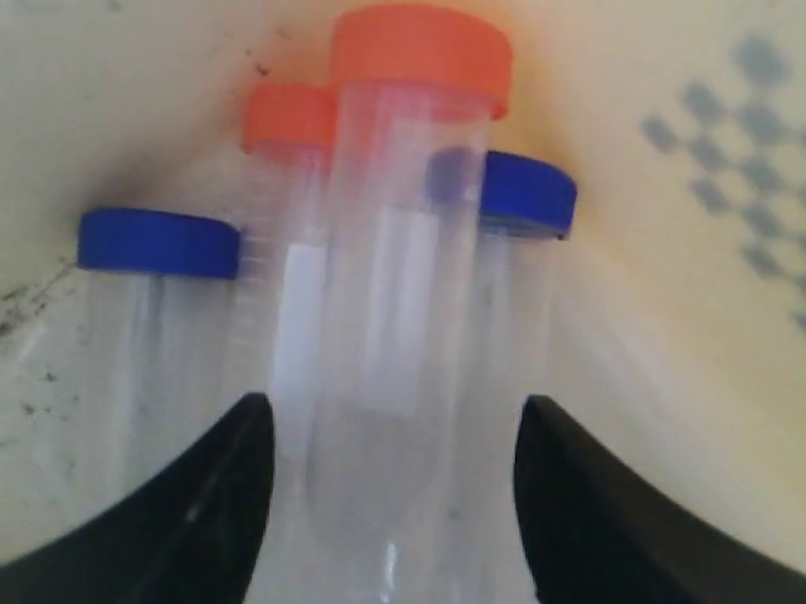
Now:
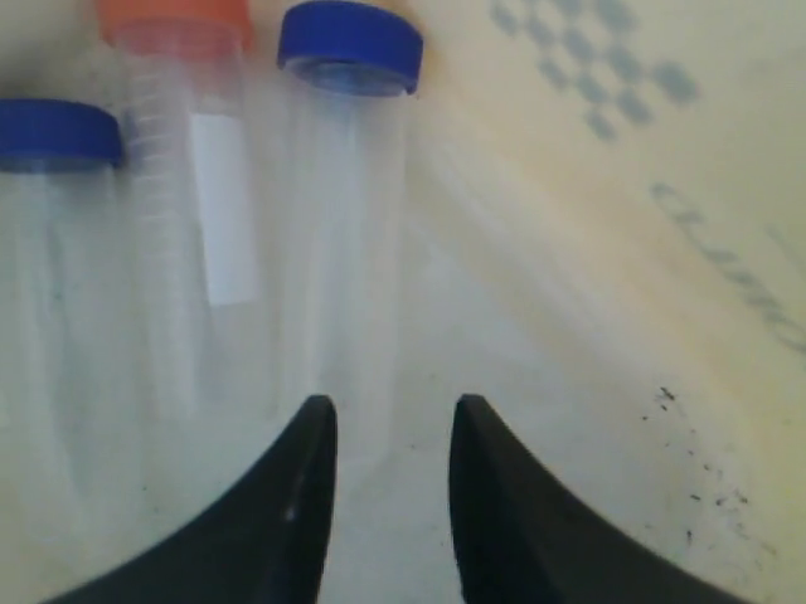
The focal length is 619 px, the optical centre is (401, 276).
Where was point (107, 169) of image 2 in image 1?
[222, 282]
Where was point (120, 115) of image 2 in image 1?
[242, 229]
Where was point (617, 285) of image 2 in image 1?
[754, 462]
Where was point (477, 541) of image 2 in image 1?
on the gripper
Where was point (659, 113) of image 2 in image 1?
out of view
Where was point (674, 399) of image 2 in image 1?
out of view
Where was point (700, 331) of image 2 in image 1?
out of view
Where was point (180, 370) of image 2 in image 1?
hidden
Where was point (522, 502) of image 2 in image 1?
on the gripper
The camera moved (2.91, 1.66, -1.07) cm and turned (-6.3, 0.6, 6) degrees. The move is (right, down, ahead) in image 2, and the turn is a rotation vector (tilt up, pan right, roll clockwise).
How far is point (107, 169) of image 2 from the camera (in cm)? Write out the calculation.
In image 1: (222, 282)
Lens distortion: small
Without the rotation = (222, 282) rotated by (6.3, -0.6, -6) degrees = (212, 233)
Parallax in x = 212 − 107 = 105 px
Pixels from centre = 212 − 401 = -189 px
Depth = (focal length × move right − pixels from centre × move ahead) ÷ parallax = (619 × 2.91 − (-189) × (-1.07)) ÷ 105 = (1801.29 − 202.23) ÷ 105 = 1599.06 ÷ 105 = 15.2 cm
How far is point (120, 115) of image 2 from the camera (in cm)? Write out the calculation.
In image 1: (242, 229)
Lens distortion: small
Without the rotation = (242, 229) rotated by (6.3, -0.6, -6) degrees = (225, 177)
Parallax in x = 225 − 120 = 105 px
Pixels from centre = 225 − 401 = -176 px
Depth = (focal length × move right − pixels from centre × move ahead) ÷ parallax = (619 × 2.91 − (-176) × (-1.07)) ÷ 105 = (1801.29 − 188.32) ÷ 105 = 1612.97 ÷ 105 = 15.4 cm
